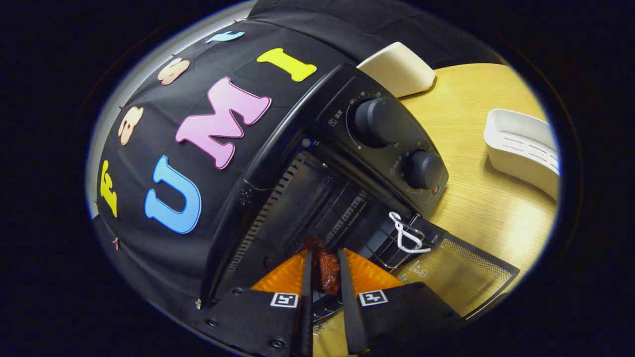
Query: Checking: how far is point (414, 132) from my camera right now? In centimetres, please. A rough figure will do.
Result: 11 cm
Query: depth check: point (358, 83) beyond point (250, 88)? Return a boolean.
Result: false
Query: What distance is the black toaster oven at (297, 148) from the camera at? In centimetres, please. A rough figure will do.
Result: 9 cm
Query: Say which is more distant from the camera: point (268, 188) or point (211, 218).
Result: point (211, 218)
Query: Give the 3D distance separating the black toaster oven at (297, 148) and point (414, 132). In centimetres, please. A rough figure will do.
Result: 9 cm
